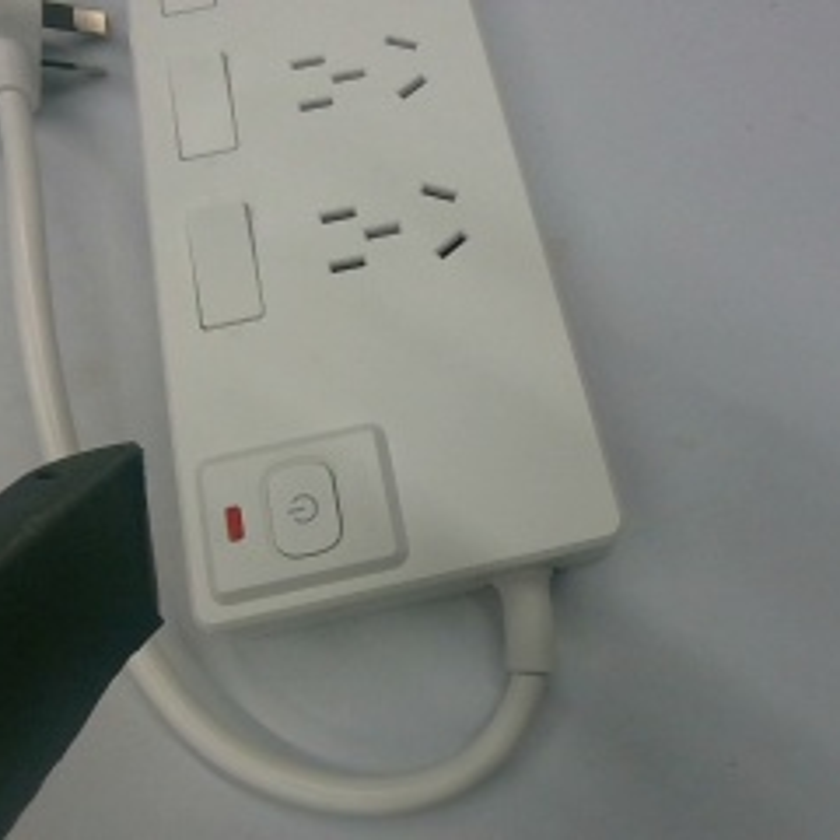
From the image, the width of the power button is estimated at 13 millimetres.
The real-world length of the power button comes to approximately 19 millimetres.
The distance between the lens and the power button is 149 millimetres.
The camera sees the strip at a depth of 163 millimetres.
